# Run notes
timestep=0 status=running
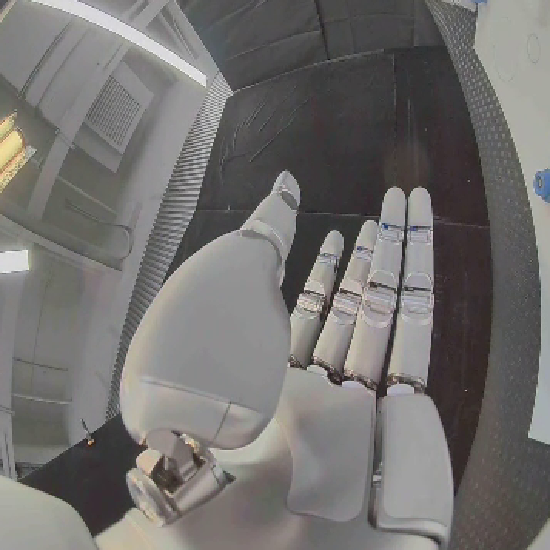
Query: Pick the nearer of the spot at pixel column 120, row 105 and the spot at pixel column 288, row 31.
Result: the spot at pixel column 288, row 31
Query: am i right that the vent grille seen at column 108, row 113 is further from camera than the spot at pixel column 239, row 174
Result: yes
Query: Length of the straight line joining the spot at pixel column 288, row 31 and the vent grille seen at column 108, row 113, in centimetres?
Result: ~180 centimeters
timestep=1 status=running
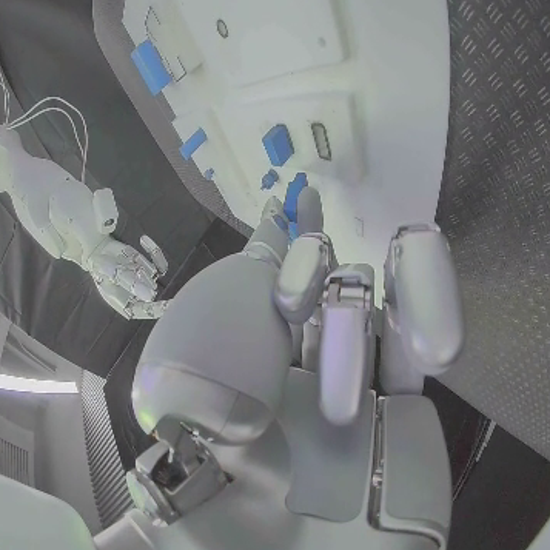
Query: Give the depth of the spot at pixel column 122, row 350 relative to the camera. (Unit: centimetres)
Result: ~121 centimeters
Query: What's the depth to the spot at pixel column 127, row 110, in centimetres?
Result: ~70 centimeters
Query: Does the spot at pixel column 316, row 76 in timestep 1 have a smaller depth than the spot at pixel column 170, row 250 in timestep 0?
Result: yes
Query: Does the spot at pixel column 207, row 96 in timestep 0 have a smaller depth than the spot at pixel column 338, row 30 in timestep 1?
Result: no
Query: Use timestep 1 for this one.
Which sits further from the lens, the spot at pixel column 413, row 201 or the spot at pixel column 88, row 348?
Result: the spot at pixel column 88, row 348
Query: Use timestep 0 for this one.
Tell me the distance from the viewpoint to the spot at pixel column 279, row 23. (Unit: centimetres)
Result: ~79 centimeters
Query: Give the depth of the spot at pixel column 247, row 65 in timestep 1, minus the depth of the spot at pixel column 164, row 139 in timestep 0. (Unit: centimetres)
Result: -164 centimeters
